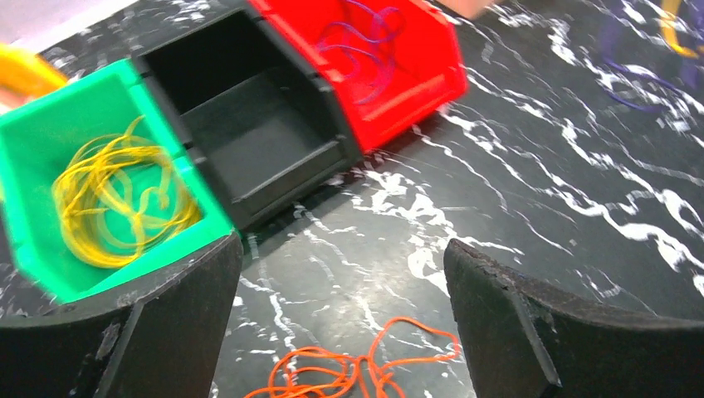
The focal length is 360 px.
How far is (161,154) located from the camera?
13.38 inches

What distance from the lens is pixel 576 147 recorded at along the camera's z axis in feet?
1.082

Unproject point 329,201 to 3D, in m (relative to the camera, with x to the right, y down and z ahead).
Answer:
(-0.015, -0.001, 0.320)

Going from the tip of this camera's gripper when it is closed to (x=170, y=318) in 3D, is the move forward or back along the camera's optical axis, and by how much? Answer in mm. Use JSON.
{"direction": "back", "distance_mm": 59}

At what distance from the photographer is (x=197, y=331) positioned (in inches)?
4.17

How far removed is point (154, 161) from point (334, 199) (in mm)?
180

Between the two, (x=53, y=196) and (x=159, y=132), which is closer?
(x=159, y=132)

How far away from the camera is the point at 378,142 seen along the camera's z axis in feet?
1.006

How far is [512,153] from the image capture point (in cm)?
33.0

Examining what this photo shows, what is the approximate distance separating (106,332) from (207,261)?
4.9 cm

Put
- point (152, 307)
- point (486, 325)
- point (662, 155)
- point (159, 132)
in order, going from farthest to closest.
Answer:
point (662, 155) > point (159, 132) > point (486, 325) > point (152, 307)

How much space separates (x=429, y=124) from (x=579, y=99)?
0.505 ft

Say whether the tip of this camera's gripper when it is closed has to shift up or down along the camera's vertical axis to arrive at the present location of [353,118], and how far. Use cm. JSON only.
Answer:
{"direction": "up", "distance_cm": 8.6}

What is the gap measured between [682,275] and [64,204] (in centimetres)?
49.2

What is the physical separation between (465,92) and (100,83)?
1.049 ft

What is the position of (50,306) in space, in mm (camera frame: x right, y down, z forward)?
(-244, 86, 292)

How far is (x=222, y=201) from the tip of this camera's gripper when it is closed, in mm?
147

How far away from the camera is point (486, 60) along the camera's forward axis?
0.383 m

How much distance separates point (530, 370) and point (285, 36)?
30.3cm

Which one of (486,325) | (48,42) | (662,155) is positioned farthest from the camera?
(48,42)

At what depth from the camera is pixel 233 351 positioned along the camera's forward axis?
0.269 meters

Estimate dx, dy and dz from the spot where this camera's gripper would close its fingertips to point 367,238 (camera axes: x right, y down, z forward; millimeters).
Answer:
(21, 13, 153)

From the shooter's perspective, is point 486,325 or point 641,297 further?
point 641,297

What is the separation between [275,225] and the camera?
0.313 m

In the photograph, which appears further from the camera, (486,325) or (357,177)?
(357,177)

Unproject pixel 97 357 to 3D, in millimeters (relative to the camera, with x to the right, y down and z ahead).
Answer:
(-45, 28, 64)

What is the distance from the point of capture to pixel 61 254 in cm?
25.1
